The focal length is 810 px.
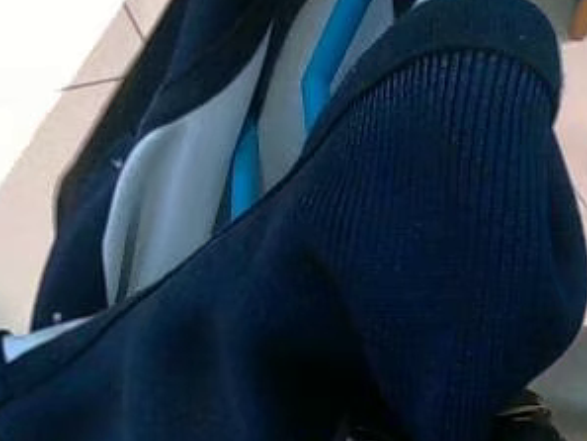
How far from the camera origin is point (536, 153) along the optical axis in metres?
0.074

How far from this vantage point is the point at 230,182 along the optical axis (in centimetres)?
17.6

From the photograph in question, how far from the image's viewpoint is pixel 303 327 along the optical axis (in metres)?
0.090

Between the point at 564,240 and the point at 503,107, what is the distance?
0.014 m

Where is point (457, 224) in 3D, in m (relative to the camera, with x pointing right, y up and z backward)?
(0.015, 0.000, -0.072)

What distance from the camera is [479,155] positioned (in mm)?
71

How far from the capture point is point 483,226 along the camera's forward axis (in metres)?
0.072

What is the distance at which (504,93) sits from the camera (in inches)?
2.82

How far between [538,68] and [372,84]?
0.016 m

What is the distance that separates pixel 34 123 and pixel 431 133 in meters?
0.979

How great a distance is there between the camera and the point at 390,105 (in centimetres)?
7.6

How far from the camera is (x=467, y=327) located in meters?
0.072

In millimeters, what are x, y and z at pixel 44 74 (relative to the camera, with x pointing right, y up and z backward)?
(-307, 180, -1024)

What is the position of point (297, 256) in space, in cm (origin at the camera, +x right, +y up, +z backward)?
(0.0, -0.4, -8.6)

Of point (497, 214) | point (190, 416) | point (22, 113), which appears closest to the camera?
point (497, 214)

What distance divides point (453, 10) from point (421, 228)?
21 millimetres

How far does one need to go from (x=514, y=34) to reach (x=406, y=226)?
0.068ft

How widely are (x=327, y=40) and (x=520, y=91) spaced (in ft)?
0.247

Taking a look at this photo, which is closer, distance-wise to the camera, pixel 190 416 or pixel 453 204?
pixel 453 204

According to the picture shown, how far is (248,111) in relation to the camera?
17.0cm

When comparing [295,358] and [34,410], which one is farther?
[34,410]

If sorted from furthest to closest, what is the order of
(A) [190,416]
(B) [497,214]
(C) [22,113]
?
(C) [22,113], (A) [190,416], (B) [497,214]
